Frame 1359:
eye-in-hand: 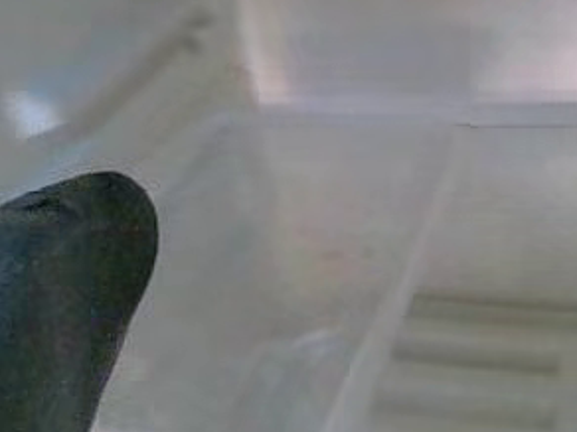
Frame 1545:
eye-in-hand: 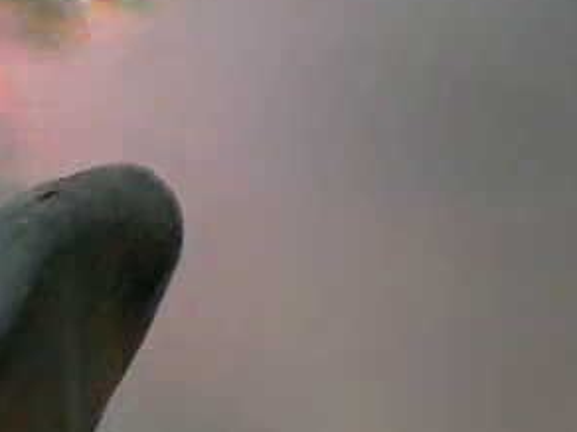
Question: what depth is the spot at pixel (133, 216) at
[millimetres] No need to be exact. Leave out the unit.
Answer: 94

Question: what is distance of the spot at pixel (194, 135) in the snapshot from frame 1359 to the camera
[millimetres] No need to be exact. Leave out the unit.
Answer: 373

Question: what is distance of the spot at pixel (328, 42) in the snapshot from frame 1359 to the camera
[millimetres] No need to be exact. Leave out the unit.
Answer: 398

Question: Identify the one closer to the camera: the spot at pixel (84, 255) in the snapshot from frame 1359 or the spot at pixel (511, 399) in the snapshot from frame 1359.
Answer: spot at pixel (84, 255) in the snapshot from frame 1359

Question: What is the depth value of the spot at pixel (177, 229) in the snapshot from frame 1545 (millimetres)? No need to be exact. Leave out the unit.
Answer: 109

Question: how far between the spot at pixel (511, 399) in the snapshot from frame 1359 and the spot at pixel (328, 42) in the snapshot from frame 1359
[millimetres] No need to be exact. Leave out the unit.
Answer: 211

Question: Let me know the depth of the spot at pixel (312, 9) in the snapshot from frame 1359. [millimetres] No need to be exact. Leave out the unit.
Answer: 389

